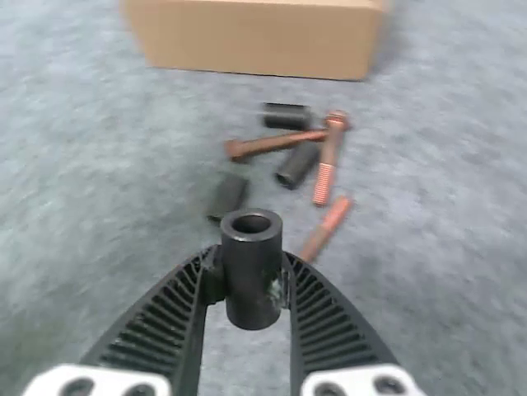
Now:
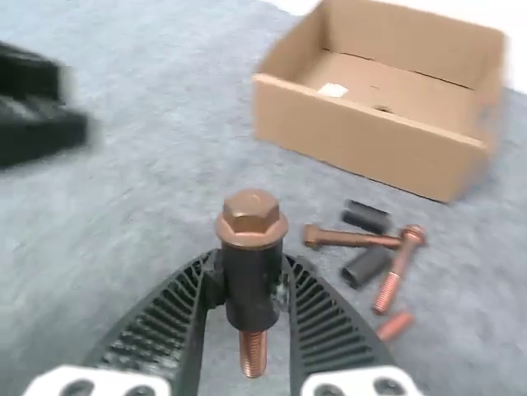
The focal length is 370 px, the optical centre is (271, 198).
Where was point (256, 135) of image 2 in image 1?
[151, 64]
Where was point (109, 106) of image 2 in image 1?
out of view
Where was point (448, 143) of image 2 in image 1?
[346, 13]
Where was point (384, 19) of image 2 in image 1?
out of view
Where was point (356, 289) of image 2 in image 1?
[293, 189]
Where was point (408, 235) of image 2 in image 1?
[331, 123]
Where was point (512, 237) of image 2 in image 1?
[432, 95]
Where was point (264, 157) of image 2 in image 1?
[170, 83]
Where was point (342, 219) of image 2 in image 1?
[264, 125]
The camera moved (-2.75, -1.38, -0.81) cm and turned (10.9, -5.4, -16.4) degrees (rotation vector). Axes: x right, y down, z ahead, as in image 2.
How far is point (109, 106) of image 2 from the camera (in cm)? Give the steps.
Same point in image 1: out of view, so can't triangulate
Depth ≈ 37.9 cm
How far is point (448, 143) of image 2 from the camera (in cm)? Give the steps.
Same point in image 1: (346, 13)
Lens distortion: small
Without the rotation = (346, 13) rotated by (-10.9, 5.4, 16.4) degrees = (415, 121)
Disparity in x = 415 − 448 = -33 px
Pixels from centre = 415 − 271 = 144 px
Depth = (focal length × move right − pixels from centre × move ahead) ÷ disparity = (370 × (-2.75) − 144 × (-0.81)) ÷ (-33) = (-1017.5 − (-116.64)) ÷ (-33) = -900.86 ÷ (-33) = 27.3 cm
